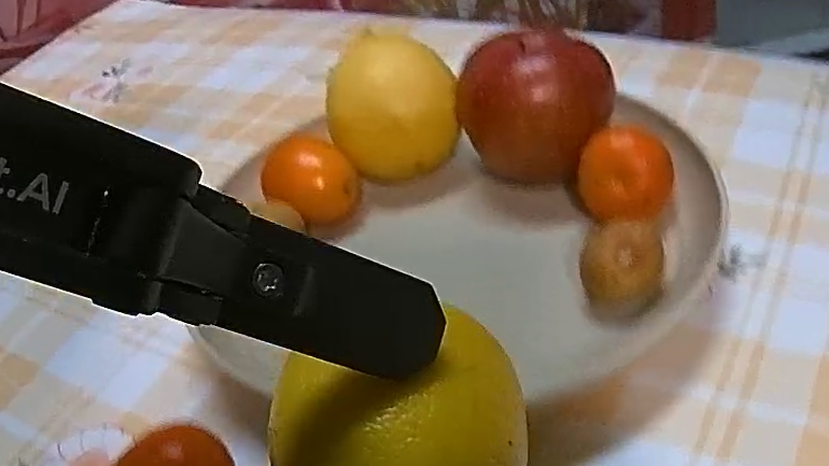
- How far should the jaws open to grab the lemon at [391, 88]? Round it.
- approx. 0.05 meters
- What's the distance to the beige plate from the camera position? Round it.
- approx. 0.29 meters
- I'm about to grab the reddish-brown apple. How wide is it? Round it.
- approx. 0.06 meters
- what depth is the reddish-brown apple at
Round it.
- approx. 0.28 meters
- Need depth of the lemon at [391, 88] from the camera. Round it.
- approx. 0.30 meters
